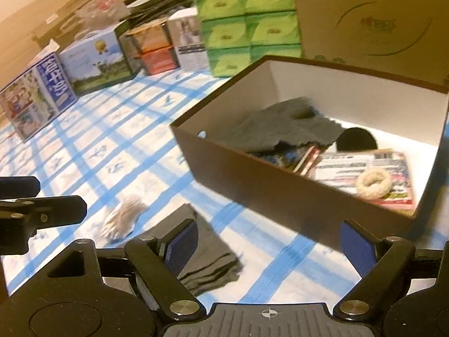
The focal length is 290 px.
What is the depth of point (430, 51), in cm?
43.9
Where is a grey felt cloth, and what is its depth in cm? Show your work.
Location: (289, 122)
Endpoints: (218, 130), (330, 120)
Size in pixels = √((330 - 218)² + (130 - 120)²) = 112 px
Real size ≈ 20.3 cm
Distance = focal length · real size / size in pixels = 290 · 20.3 / 112 = 52.6 cm
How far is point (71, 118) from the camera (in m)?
0.816
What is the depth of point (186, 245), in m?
0.109
